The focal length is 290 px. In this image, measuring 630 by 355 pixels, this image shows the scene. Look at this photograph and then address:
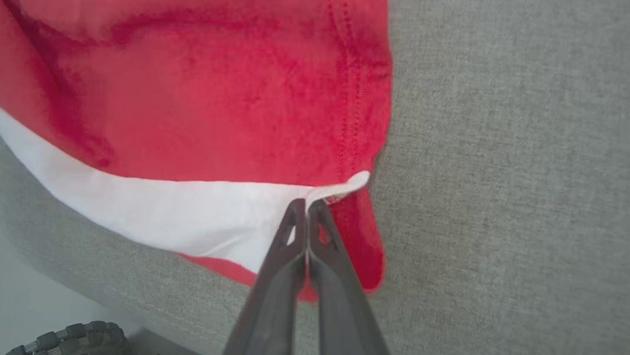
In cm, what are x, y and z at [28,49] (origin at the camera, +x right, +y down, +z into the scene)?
(-15.4, -6.9, 15.6)

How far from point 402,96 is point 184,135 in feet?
0.33

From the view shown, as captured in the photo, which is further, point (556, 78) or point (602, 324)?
point (556, 78)

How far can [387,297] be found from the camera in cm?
10.3

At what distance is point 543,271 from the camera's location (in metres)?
0.09

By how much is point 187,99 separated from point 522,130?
0.459ft

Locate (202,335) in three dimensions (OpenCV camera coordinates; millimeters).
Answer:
(-52, 72, 128)

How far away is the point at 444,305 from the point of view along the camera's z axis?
0.321ft

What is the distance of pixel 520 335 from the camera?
89mm

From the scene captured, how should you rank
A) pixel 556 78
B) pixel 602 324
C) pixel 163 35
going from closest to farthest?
pixel 602 324
pixel 556 78
pixel 163 35

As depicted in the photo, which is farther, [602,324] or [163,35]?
[163,35]

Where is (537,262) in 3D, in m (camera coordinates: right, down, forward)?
(0.075, 0.028, 0.094)

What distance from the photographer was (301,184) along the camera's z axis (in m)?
0.12

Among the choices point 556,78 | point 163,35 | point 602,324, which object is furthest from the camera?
point 163,35

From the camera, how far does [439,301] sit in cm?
9.9

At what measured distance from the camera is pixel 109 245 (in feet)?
0.49

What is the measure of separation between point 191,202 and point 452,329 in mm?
117

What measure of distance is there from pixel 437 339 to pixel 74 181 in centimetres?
17.4

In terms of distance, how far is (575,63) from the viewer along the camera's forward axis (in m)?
0.11

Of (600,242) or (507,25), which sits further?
(507,25)

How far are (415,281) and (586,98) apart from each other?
90 mm

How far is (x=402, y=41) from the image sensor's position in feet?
0.42
